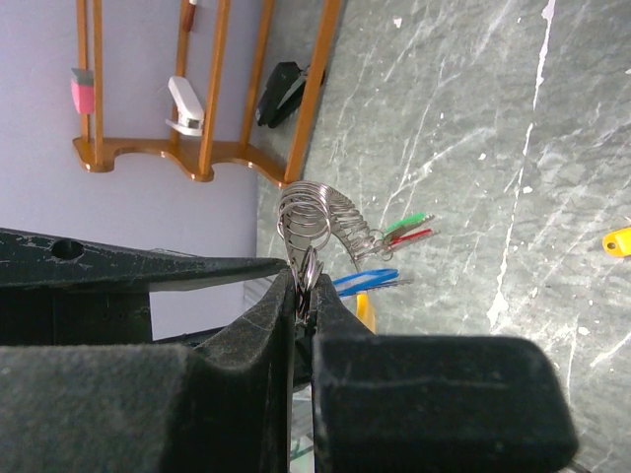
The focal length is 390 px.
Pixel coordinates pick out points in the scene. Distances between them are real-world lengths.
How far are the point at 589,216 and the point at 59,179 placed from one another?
70.3 cm

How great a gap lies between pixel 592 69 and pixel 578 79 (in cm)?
1.2

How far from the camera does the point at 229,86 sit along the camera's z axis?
708 mm

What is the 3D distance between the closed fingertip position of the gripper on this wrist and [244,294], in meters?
0.755

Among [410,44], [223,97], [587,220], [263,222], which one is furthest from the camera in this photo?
[263,222]

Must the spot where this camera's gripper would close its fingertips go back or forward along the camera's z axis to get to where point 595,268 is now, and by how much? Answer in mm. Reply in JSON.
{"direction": "forward", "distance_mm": 196}

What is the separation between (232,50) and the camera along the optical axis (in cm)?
69.1

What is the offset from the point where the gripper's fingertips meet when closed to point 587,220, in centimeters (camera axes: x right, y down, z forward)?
(24.1, -2.9, 19.7)

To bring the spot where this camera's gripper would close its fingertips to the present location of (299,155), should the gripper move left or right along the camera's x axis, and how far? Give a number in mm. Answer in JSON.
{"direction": "left", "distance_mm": 35}

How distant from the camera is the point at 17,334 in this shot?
0.132m

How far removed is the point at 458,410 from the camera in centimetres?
3.0

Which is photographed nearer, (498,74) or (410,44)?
(498,74)

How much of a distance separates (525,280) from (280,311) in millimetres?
364

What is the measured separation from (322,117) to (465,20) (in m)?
0.250

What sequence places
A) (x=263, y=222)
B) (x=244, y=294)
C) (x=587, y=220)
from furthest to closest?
(x=244, y=294), (x=263, y=222), (x=587, y=220)

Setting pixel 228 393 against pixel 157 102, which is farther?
pixel 157 102

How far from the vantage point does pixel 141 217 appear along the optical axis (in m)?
0.692

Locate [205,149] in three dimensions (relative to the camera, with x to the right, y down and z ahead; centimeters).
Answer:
(-17.3, -12.4, 56.9)

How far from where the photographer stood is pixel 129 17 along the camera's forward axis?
1.900 feet

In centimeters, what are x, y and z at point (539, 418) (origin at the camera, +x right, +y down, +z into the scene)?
(1.7, 1.4, 3.0)

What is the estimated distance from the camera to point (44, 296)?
0.134 meters

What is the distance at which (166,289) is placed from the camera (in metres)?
0.152

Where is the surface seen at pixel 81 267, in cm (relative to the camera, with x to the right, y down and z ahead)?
(-8.3, 1.2, 13.3)

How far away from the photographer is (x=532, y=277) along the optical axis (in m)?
0.389

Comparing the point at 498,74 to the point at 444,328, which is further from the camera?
the point at 444,328

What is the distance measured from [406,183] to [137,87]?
45.6cm

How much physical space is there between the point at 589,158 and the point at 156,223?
25.97 inches
